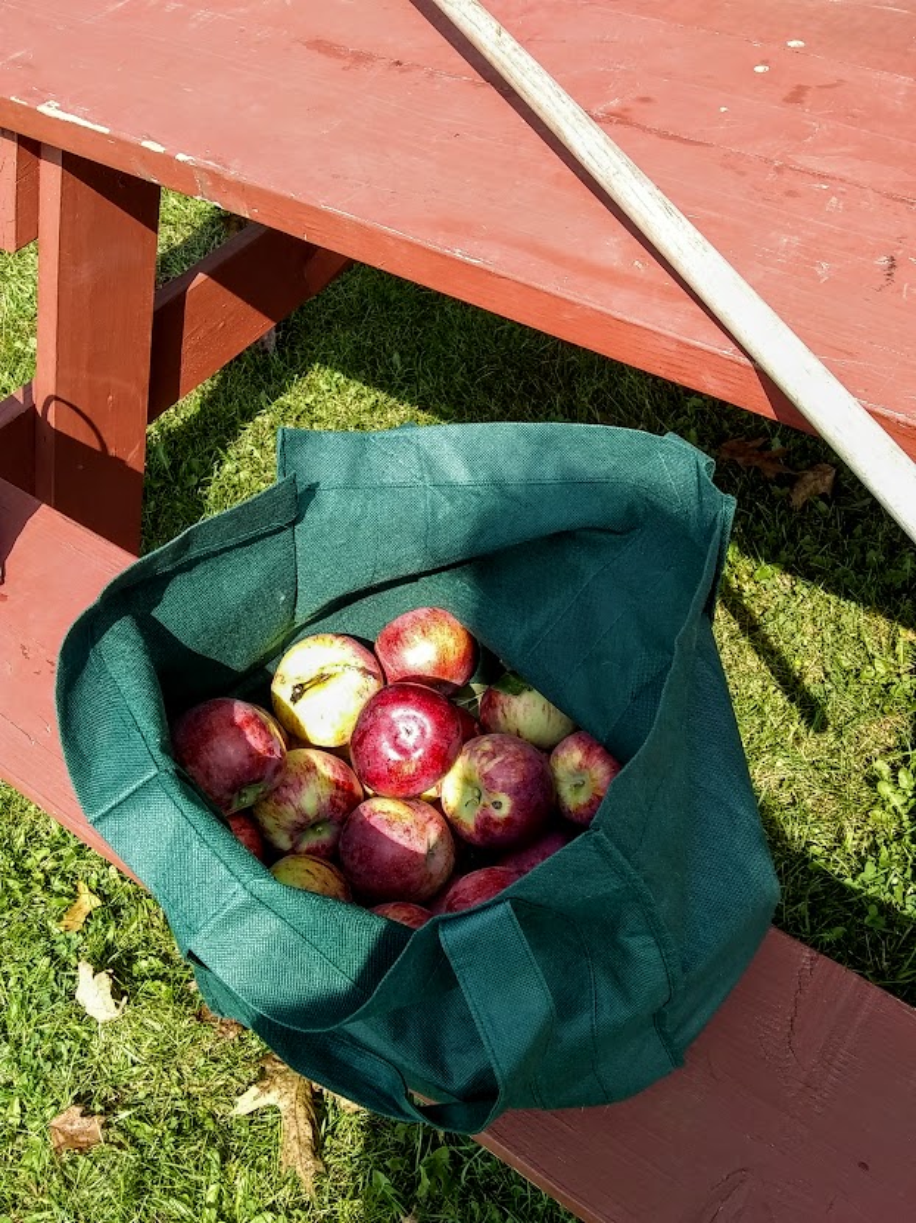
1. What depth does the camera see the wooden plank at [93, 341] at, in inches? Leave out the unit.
55.5
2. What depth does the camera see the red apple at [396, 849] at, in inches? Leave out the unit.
41.9
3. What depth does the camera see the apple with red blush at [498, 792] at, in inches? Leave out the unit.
42.4
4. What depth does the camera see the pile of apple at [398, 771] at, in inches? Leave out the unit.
43.2
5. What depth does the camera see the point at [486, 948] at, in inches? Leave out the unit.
34.1
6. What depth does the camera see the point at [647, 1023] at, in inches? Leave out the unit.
36.8
